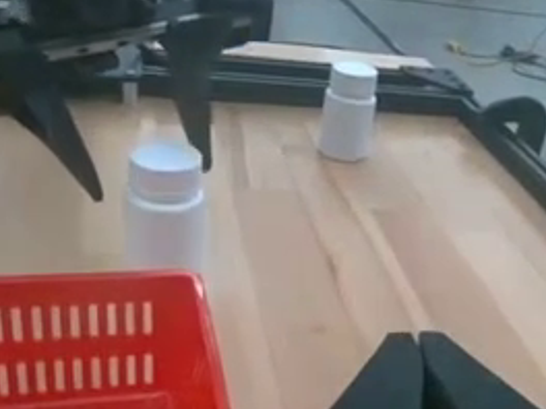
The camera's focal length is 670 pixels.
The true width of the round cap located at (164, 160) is 3.5 centimeters.
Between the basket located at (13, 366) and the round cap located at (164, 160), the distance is 12.3 centimeters.
